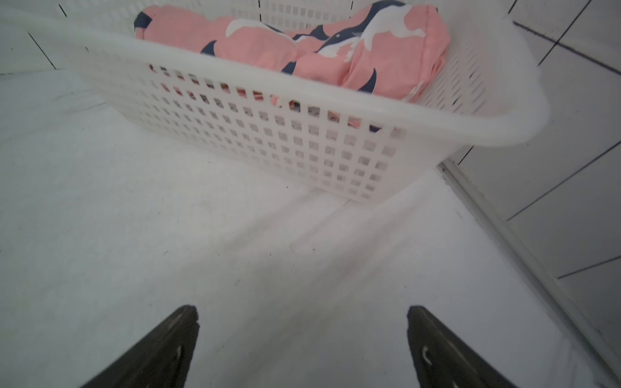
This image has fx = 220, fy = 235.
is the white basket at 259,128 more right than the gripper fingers no
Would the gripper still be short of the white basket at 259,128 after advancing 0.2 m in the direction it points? no
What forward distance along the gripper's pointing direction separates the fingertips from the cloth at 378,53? Counting only the direction the gripper points, the cloth at 378,53 is ahead of the jaw tips by 16.6 cm.
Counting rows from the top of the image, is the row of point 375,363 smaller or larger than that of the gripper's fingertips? The row number is larger for point 375,363.
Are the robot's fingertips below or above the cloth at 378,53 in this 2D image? The robot's fingertips appear below the cloth at 378,53 in the 2D image.
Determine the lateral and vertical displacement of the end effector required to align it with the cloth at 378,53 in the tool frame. The sideways and vertical offset from the gripper's axis to the cloth at 378,53 is 6.4 cm right and 10.6 cm up.
